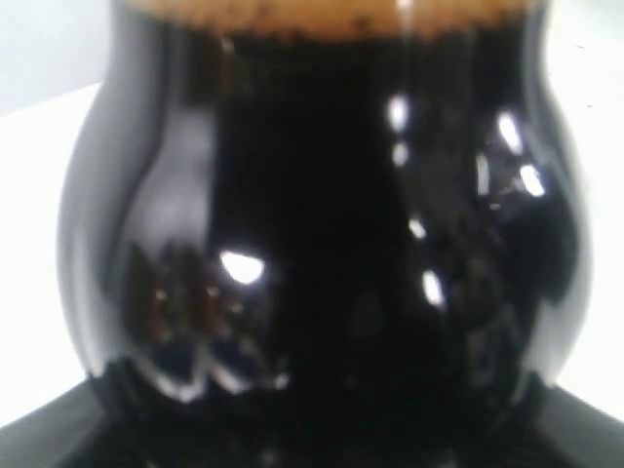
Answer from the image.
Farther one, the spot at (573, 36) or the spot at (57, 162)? The spot at (573, 36) is farther.
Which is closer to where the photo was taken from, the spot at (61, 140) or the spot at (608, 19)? The spot at (61, 140).
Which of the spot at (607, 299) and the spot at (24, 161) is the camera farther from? The spot at (24, 161), I'd say.
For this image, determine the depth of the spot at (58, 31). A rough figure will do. It's roughly 17 in from the lens.
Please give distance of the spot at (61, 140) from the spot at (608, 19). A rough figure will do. My estimate is 27 in.
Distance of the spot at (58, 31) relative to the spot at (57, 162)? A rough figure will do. Best guess: 5 in.
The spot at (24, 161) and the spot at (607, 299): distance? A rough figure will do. About 17 in, straight-line.
